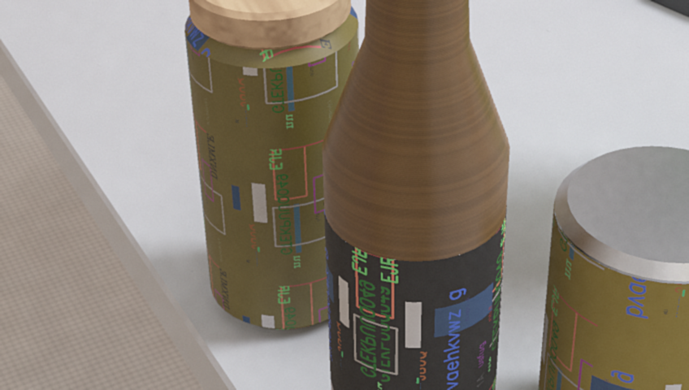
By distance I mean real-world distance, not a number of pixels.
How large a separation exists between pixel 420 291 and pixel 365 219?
31 millimetres

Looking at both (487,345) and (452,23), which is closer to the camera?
(452,23)

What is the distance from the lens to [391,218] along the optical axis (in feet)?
1.383

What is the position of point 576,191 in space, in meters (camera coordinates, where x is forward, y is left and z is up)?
(0.466, -0.078, 0.001)

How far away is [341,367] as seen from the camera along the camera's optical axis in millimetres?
476

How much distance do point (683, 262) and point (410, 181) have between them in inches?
3.65

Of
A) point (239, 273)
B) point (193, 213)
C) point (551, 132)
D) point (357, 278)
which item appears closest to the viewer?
point (357, 278)

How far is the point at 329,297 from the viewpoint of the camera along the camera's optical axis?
468 mm

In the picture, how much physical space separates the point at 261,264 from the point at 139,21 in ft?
0.949

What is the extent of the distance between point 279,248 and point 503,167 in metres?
0.141

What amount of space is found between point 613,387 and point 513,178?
0.686 ft

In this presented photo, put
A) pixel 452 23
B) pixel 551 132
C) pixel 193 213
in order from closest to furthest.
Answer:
1. pixel 452 23
2. pixel 193 213
3. pixel 551 132

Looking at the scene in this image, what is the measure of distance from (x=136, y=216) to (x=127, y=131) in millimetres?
74

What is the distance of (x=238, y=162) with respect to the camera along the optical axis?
1.718 ft

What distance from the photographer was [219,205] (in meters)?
0.544

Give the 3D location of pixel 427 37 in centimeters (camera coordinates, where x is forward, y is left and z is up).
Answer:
(39.9, -2.4, 4.6)

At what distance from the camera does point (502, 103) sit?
2.350ft

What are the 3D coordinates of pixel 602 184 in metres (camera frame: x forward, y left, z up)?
(0.469, -0.088, 0.004)

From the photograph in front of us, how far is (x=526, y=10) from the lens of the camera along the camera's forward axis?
31.37 inches

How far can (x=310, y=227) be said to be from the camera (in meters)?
0.541

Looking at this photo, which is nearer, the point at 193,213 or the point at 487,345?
the point at 487,345

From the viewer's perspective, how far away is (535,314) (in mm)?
582

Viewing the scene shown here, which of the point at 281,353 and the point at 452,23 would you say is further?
the point at 281,353
